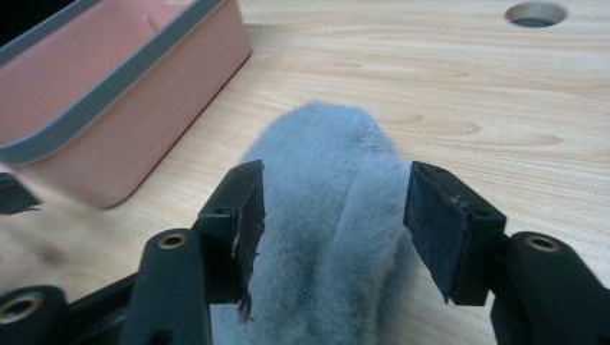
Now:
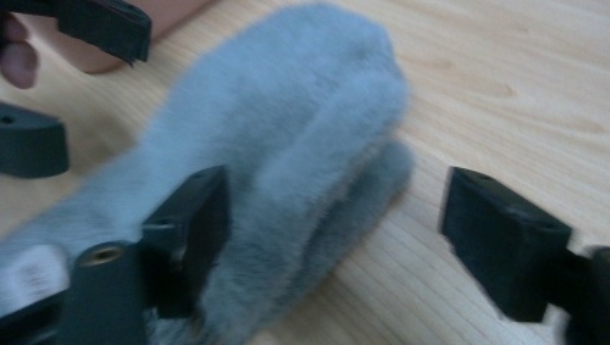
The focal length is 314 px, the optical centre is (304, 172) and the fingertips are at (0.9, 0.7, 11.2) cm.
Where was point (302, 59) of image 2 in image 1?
[315, 159]
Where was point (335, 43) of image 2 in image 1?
[335, 137]
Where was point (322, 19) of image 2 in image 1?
[318, 119]
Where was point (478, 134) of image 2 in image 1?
[466, 170]
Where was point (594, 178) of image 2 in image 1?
[571, 181]
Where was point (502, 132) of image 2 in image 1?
[484, 163]
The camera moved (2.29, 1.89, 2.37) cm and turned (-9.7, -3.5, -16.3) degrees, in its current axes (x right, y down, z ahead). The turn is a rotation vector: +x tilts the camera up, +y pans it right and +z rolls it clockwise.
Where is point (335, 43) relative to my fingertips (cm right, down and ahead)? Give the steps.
Same point in image 1: (335, 137)
Lens distortion: small
Without the rotation = (335, 137) rotated by (9.7, 3.5, 16.3) degrees = (372, 95)
Parallax in y = 95 - 43 = 52 px
Pixels from centre = 95 - 172 = -77 px
Depth = (focal length * move down - pixels from centre * move ahead) / parallax = (314 * 1.89 - (-77) * 2.37) / 52 = (593.46 - (-182.49)) / 52 = 775.95 / 52 = 14.9 cm
Right of the camera = (x - centre x) * depth / focal length = (335 - 304) * 14.9 / 314 = 1.5 cm
Down from the camera = (y - centre y) * depth / focal length = (43 - 172) * 14.9 / 314 = -6.1 cm
From the fingertips = (right, down, depth) - fingertips = (1.5, -6.1, 14.9) - (0.9, 0.7, 11.2) = (0.6, -6.8, 3.7) cm
If I closed now, would that point be between the fingertips? no
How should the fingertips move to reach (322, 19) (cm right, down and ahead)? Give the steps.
Same point in image 1: (318, 119)
Lens distortion: small
Without the rotation = (318, 119) rotated by (9.7, 3.5, 16.3) degrees = (361, 72)
Parallax in y = 72 - 19 = 53 px
Pixels from centre = 72 - 172 = -100 px
Depth = (focal length * move down - pixels from centre * move ahead) / parallax = (314 * 1.89 - (-100) * 2.37) / 53 = (593.46 - (-237)) / 53 = 830.46 / 53 = 15.7 cm
Right of the camera = (x - centre x) * depth / focal length = (322 - 304) * 15.7 / 314 = 0.9 cm
Down from the camera = (y - centre y) * depth / focal length = (19 - 172) * 15.7 / 314 = -7.6 cm
From the fingertips = (right, down, depth) - fingertips = (0.9, -7.6, 15.7) - (0.9, 0.7, 11.2) = (0.0, -8.3, 4.5) cm
If I closed now, would that point be between the fingertips? no
